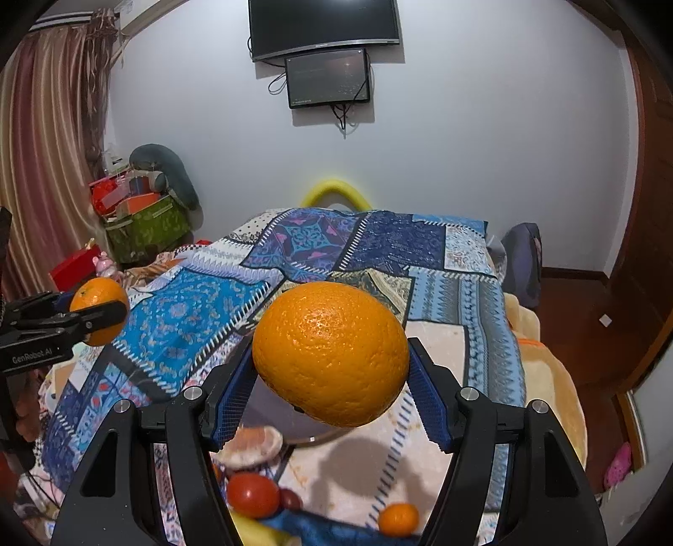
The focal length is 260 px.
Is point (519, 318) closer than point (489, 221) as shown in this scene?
Yes

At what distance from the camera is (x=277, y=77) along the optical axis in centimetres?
101.3

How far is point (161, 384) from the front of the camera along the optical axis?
288 mm

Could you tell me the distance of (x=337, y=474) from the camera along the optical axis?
19.9 centimetres

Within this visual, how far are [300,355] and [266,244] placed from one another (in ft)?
1.64

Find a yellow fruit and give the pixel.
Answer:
[256,531]

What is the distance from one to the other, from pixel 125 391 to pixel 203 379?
132 millimetres

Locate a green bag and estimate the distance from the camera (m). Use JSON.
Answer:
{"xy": [145, 222], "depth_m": 1.183}

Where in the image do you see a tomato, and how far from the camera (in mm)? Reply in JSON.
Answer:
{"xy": [253, 495], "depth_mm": 153}

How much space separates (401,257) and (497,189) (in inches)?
41.69

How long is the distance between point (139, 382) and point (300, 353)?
34.4 cm

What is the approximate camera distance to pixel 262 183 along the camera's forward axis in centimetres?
136.7

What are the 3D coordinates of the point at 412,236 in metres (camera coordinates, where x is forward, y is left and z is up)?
(0.529, -0.177, 0.090)

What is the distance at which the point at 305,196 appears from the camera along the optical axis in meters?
1.37

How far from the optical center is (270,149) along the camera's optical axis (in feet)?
4.09

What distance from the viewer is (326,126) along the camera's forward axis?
1134mm

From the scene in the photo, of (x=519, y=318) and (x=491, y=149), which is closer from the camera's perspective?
(x=519, y=318)

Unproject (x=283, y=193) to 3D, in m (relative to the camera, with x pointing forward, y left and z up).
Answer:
(1.380, 0.254, 0.471)

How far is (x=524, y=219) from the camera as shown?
1.15m

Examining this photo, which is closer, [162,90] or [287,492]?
[287,492]
